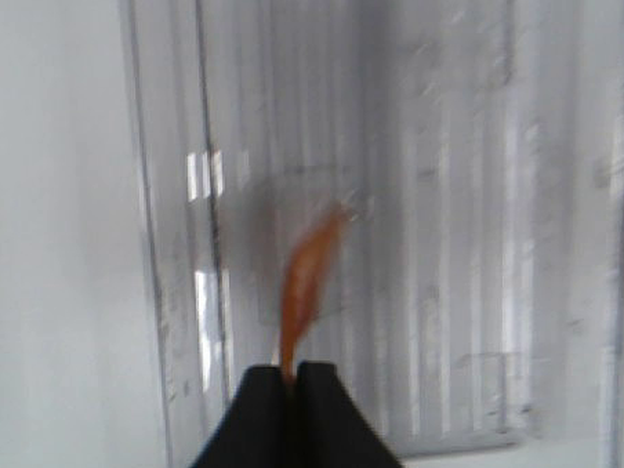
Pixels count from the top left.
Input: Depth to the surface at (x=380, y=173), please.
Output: About 23.1 centimeters
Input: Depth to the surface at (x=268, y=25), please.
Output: About 21.8 centimeters
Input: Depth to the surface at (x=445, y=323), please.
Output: About 24.4 centimeters
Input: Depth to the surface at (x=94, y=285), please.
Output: About 22.8 centimeters
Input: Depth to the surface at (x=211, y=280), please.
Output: About 23.2 centimeters
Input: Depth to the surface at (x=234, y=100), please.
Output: About 22.2 centimeters
